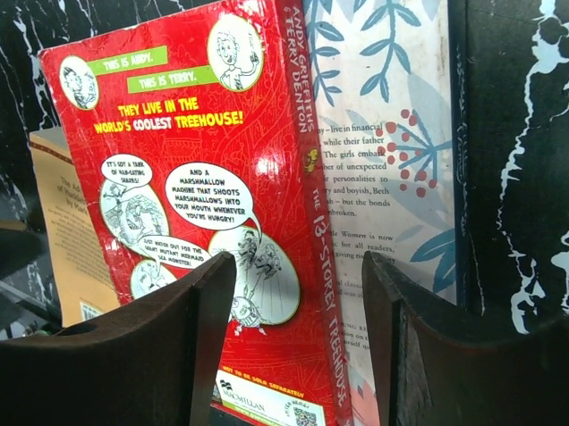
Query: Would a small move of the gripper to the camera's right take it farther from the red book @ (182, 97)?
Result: Yes.
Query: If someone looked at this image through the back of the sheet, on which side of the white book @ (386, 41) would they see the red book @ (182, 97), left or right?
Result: Right.
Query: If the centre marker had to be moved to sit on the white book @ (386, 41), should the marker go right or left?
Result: Right.
